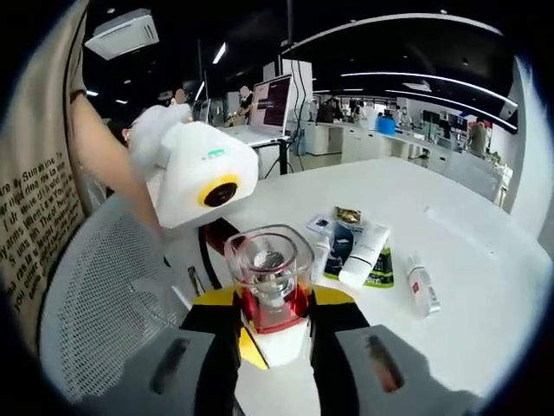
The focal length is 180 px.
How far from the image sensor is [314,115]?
3.372 m

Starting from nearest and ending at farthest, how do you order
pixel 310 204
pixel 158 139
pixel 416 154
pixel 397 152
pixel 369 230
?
pixel 158 139 < pixel 369 230 < pixel 310 204 < pixel 397 152 < pixel 416 154

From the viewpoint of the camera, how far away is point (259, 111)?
738 mm

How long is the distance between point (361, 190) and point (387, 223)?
182 mm

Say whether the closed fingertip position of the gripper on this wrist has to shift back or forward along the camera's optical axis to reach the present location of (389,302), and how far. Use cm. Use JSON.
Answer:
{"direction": "forward", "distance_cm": 6.9}

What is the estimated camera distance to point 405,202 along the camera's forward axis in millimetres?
445

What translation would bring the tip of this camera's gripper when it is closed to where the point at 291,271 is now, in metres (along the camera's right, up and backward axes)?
(-0.004, 0.025, 0.047)

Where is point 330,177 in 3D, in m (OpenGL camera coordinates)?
(0.196, 0.108, -0.630)

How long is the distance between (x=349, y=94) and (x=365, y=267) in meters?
6.215

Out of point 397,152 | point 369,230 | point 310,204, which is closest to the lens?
point 369,230

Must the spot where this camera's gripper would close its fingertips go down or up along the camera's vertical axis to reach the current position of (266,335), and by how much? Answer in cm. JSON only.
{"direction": "down", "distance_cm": 1.9}

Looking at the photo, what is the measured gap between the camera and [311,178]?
24.62 inches

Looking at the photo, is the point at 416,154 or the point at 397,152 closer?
the point at 397,152

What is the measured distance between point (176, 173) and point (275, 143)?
560mm

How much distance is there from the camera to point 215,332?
2.38 inches

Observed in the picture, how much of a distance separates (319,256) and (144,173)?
0.244 metres

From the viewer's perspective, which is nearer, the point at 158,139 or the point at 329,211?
the point at 158,139

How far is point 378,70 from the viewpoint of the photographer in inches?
125.76

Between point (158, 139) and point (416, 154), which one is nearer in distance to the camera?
point (158, 139)

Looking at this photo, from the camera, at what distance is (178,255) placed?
0.116 metres

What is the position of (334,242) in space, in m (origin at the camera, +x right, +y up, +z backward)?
(0.110, -0.065, -0.324)

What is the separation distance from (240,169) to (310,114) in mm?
3979

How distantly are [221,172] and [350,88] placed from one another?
20.727ft

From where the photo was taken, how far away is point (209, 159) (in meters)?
0.086

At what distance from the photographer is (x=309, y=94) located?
13.347ft

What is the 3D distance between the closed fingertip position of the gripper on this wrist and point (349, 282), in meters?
0.145

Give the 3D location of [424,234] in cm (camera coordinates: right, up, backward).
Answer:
(34.3, -6.3, -31.2)
